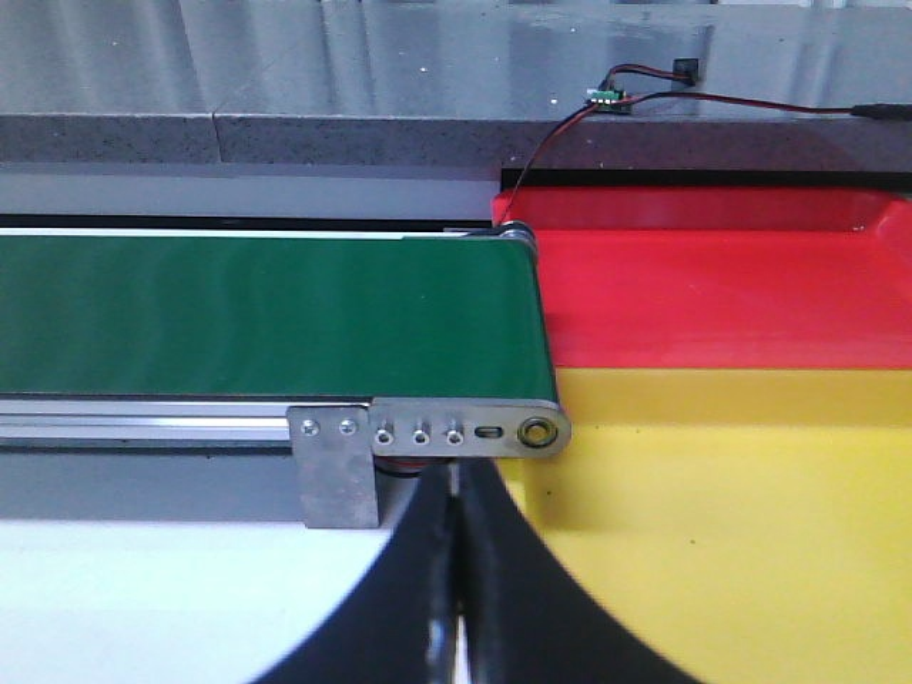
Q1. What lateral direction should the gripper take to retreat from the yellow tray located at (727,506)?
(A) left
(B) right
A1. (A) left

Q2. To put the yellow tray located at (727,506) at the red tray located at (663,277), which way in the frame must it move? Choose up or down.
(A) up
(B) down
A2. (A) up

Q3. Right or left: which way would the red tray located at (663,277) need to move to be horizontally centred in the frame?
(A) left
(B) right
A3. (A) left

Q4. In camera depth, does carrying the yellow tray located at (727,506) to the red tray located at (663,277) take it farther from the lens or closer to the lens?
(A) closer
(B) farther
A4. (B) farther

